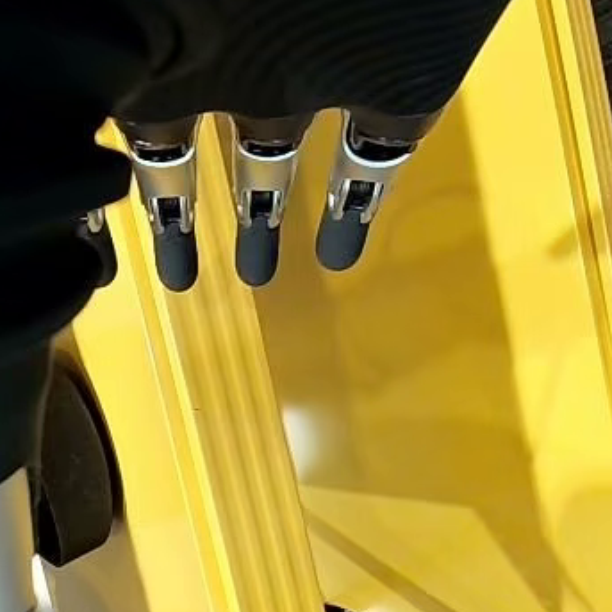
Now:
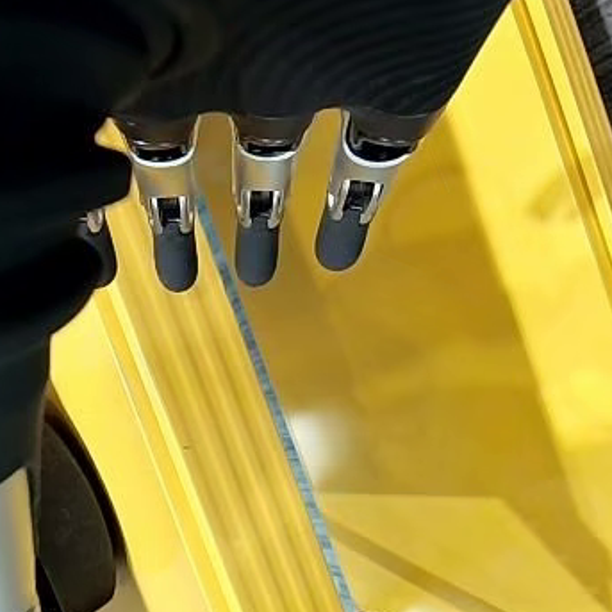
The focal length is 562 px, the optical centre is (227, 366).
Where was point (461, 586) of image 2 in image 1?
[423, 587]
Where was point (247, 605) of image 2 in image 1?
[233, 554]
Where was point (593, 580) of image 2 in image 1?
[547, 594]
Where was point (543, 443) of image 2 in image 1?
[517, 460]
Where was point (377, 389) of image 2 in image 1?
[369, 392]
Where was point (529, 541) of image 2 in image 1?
[492, 551]
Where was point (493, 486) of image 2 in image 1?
[466, 495]
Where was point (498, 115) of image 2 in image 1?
[518, 147]
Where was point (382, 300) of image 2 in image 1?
[386, 307]
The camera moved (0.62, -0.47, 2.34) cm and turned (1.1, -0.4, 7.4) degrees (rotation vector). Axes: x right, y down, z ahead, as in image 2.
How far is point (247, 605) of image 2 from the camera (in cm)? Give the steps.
In image 1: (233, 554)
Lens distortion: small
With the camera's turn undone = (233, 554) rotated by (-1.1, 0.4, -7.4) degrees = (262, 563)
Shift in y = 563 − 605 = -42 px
Pixels from centre = 563 − 366 = 197 px
Depth = (focal length × move down − pixels from centre × move ahead) ÷ shift = (562 × (-0.47) − 197 × 2.34) ÷ (-42) = (-264.14 − 460.98) ÷ (-42) = -725.12 ÷ (-42) = 17.3 cm
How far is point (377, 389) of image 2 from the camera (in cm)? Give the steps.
In image 1: (369, 392)
Lens distortion: small
With the camera's turn undone = (369, 392) rotated by (-1.1, 0.4, -7.4) degrees = (376, 384)
Shift in y = 384 − 389 = -5 px, too small to triangulate
Depth by eye ≈ 55.7 cm
